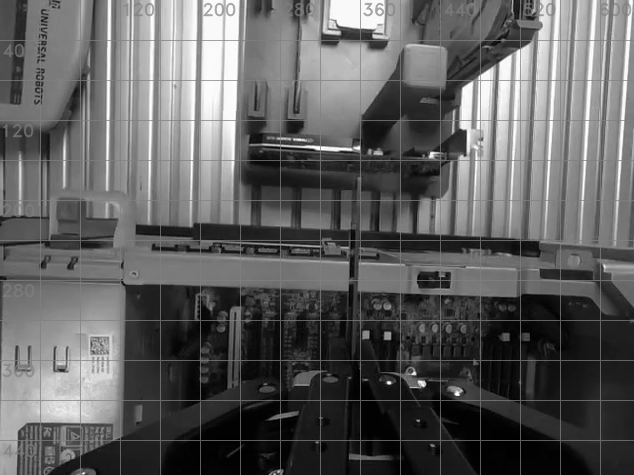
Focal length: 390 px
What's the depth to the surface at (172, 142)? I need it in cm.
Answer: 37.6 cm
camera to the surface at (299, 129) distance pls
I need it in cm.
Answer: 37.4 cm
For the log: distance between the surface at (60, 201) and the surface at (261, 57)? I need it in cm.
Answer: 23.9 cm
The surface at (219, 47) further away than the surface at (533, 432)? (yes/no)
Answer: yes
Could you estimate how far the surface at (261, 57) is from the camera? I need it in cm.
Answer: 37.2 cm
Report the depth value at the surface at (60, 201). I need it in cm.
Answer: 21.2 cm
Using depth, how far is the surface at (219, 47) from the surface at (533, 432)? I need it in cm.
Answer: 40.0 cm
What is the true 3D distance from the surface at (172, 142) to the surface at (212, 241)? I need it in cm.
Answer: 10.6 cm
